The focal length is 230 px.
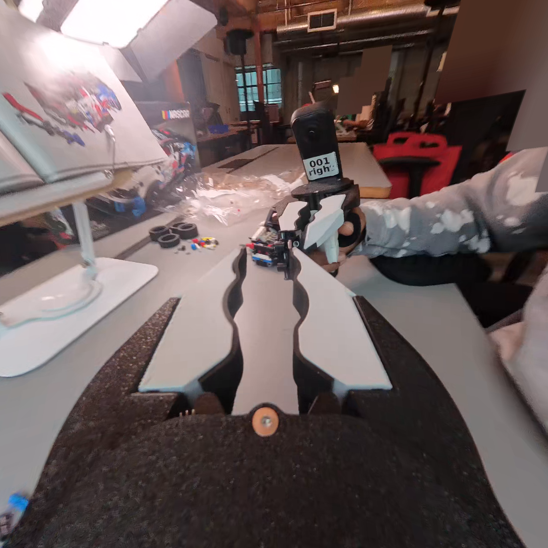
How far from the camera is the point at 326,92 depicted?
414.7cm

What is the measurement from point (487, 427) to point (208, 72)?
21.266ft

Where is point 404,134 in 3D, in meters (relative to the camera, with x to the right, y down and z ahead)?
(0.725, -0.774, 1.280)

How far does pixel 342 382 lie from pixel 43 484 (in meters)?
0.069

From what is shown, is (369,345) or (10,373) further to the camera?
(10,373)

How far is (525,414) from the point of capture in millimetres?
199

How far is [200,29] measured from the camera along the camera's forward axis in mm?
490

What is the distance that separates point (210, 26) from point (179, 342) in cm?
68.4

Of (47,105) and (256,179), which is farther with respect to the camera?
(256,179)

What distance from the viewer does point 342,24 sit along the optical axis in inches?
181.18

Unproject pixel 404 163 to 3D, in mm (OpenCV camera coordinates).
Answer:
(561, -472, 986)

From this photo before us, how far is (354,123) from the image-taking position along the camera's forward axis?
3556 mm

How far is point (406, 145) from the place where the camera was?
101.2cm

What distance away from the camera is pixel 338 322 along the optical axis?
0.271 feet

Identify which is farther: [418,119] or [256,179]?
[418,119]

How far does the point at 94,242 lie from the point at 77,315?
27.7 centimetres

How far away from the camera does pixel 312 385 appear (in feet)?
0.240

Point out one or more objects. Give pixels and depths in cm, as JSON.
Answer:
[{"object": "part-built toy car", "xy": [267, 249], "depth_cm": 39.8}]
